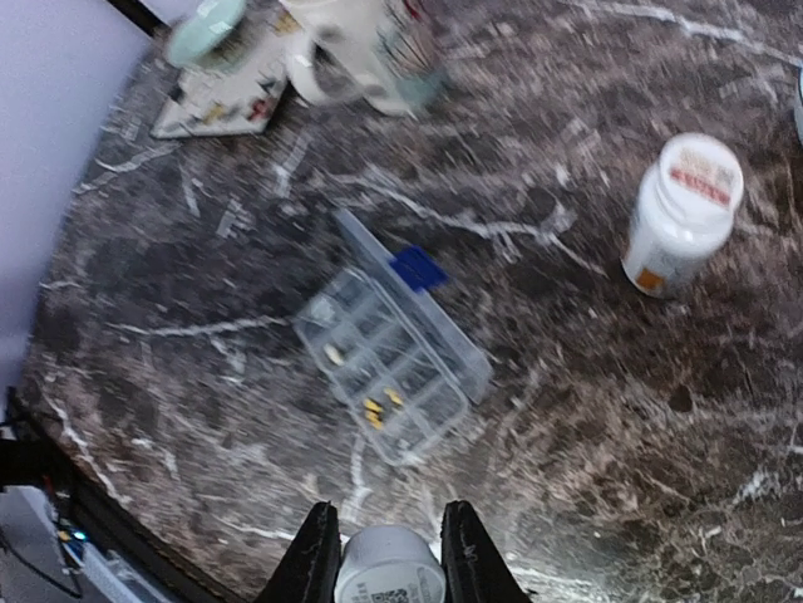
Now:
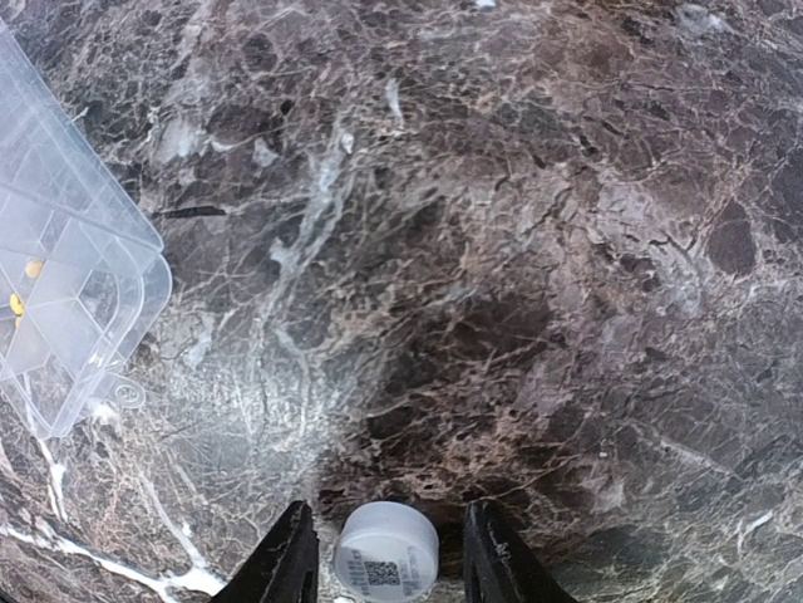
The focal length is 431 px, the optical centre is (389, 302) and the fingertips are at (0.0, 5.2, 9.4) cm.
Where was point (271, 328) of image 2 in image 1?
[508, 427]
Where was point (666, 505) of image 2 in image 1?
[657, 512]
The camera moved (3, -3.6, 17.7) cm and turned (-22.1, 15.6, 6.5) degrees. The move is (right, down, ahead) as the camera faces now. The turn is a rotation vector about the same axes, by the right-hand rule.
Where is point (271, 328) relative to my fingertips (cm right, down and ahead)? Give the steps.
Same point in image 1: (508, 427)
Lens distortion: too large to triangulate
Depth ≈ 9.4 cm
Right of the camera = (x - centre x) · depth / focal length = (271 - 389) · 9.4 / 431 = -2.6 cm
Down from the camera = (y - centre y) · depth / focal length = (328 - 302) · 9.4 / 431 = 0.6 cm
From the fingertips = (right, down, depth) - fingertips = (-2.6, 0.6, 9.4) - (0.0, 5.2, 9.4) = (-2.6, -4.6, 0.0) cm
Between the fingers? no
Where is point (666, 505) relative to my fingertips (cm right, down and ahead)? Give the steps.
Same point in image 1: (657, 512)
Lens distortion: too large to triangulate
Depth ≈ 8.9 cm
Right of the camera ≈ 7.3 cm
Down from the camera ≈ 5.4 cm
From the fingertips = (right, down, depth) - fingertips = (7.3, 5.4, 8.9) - (0.0, 5.2, 9.4) = (7.3, 0.2, -0.5) cm
Between the fingers? no
